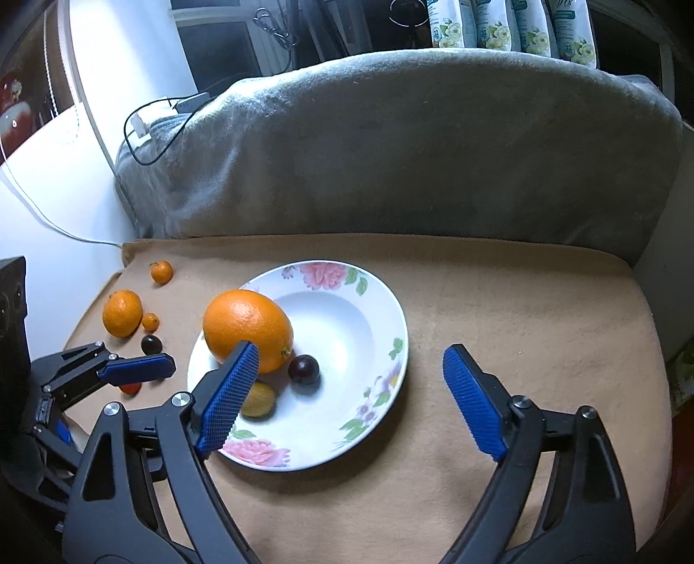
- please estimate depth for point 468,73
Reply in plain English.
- The camera is 138 mm from point 468,73.
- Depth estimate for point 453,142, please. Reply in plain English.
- Close to 181 mm.
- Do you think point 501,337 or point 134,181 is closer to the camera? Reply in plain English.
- Point 501,337.
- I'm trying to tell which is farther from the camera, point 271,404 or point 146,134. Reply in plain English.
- I'd go with point 146,134.
